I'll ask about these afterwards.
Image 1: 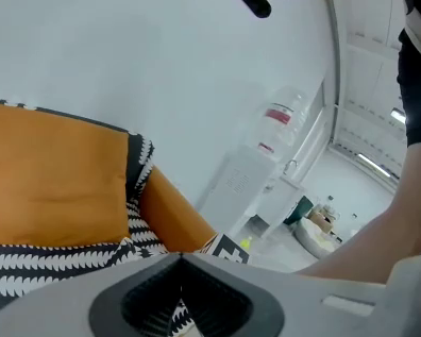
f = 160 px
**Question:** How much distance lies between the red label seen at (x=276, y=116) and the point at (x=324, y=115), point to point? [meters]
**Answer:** 3.57 meters

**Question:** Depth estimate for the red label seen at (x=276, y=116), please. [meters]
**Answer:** 1.00 meters

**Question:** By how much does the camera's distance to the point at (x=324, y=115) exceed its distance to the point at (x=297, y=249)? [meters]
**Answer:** 1.25 meters

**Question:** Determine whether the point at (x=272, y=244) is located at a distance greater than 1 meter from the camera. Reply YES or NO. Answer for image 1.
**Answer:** YES

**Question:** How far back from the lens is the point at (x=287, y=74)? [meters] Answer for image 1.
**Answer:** 1.25 meters

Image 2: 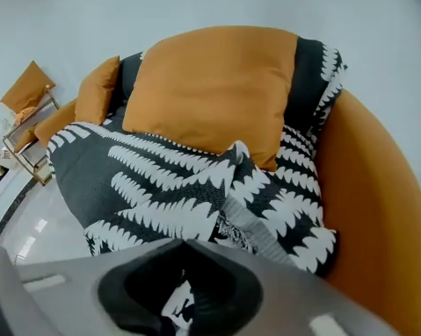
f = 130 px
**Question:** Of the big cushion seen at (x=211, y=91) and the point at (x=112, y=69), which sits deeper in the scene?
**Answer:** the point at (x=112, y=69)

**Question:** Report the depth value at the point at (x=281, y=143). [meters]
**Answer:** 0.32 meters

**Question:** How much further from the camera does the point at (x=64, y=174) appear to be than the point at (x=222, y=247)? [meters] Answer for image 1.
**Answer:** 0.09 meters

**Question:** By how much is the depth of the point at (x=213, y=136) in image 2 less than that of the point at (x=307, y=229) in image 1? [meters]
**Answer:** 2.35 meters

